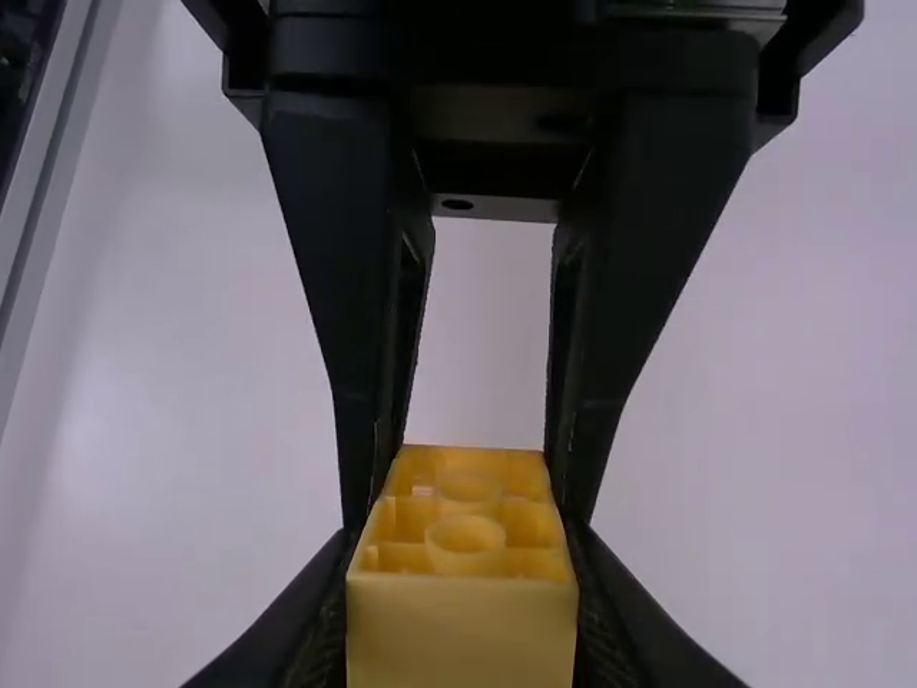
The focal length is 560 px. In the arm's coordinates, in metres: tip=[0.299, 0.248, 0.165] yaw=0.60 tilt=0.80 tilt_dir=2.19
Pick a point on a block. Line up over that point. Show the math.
Block: pixel (462, 632)
Going straight down, the gripper lands at: (464, 556)
Gap right in the picture ~ 0.000 m
Gap up in the picture ~ -0.010 m
Picture right, in the arm's axes = (cos(yaw), sin(yaw)) = (cos(0.60), sin(0.60)) = (0.825, 0.565)
Picture up, in the arm's axes = (-sin(yaw), cos(yaw)) = (-0.565, 0.825)
Move = gap right * picture right + gap up * picture up = 0.000 * (0.825, 0.565) + (-0.010) * (-0.565, 0.825) = (0.006, -0.008) m
New position = tip + move = (0.299, 0.248) + (0.006, -0.008) = (0.305, 0.240) m
Length of the move = sqrt(0.006**2 + (-0.008)**2) = 0.010 m
Already lined up (within 0.02 m)? 0.010 < 0.02, so yes
